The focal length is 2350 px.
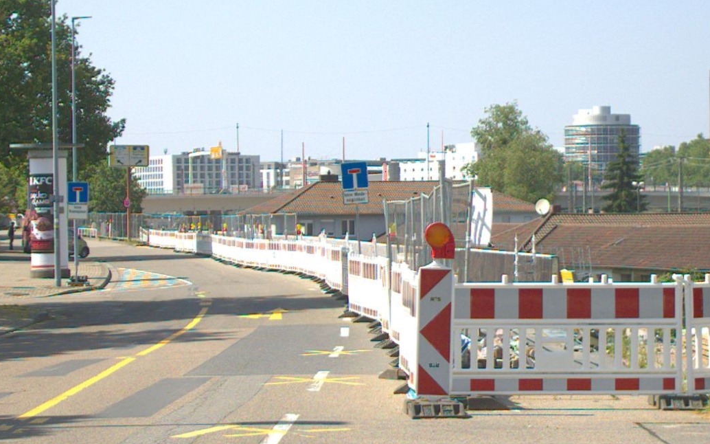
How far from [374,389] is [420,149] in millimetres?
31373

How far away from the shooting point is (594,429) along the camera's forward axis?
57.8 ft

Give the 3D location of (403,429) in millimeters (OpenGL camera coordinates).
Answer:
(365, -1552, -17653)

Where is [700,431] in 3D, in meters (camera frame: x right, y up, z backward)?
(2.58, -1.55, -17.55)

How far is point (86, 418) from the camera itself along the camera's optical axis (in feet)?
63.2

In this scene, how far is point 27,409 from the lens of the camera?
67.0 feet

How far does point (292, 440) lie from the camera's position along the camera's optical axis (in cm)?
1666

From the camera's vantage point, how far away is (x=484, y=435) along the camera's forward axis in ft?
56.3

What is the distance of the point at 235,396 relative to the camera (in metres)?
21.6

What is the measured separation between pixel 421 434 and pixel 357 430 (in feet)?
2.00

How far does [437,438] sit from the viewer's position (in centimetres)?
1694

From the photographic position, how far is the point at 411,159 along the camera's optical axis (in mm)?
53126

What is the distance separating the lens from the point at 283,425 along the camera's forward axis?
17977mm

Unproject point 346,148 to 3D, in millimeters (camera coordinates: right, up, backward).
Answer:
(-189, 1634, -52865)
